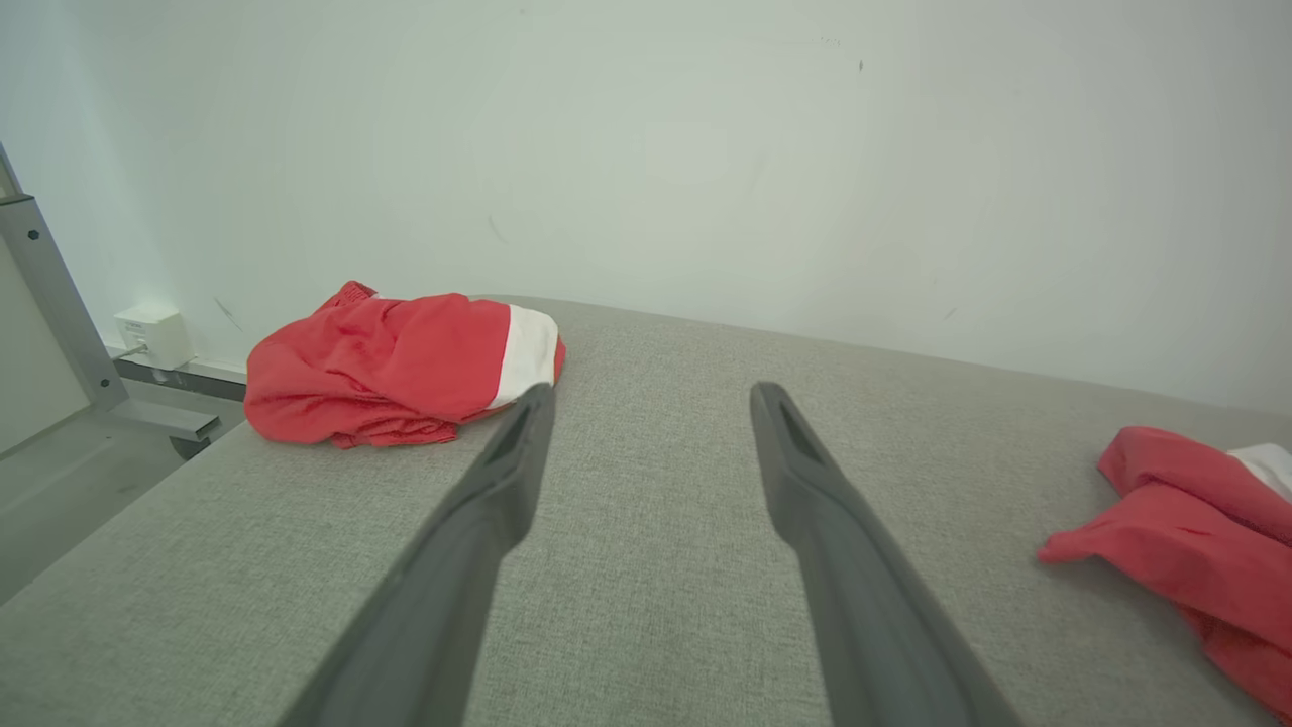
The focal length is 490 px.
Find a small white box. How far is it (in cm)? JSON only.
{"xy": [152, 338], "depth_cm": 73.5}
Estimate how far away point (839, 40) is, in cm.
48.6
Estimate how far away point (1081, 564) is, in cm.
23.8
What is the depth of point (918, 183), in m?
0.533
